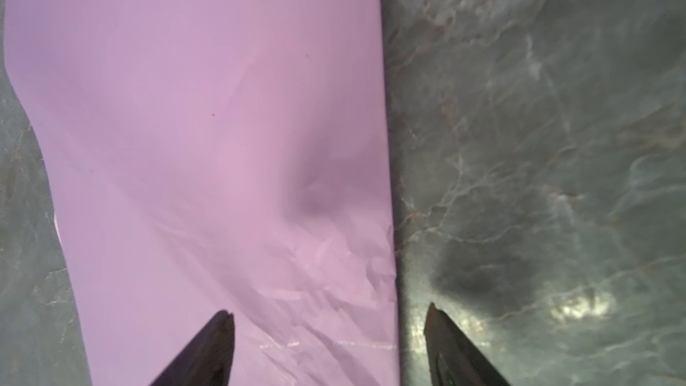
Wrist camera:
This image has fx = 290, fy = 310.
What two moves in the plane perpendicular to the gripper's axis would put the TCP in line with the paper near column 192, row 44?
left 6.0 cm and up 7.4 cm
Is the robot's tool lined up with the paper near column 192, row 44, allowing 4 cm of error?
no
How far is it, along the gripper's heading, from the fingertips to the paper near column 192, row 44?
7.7 cm
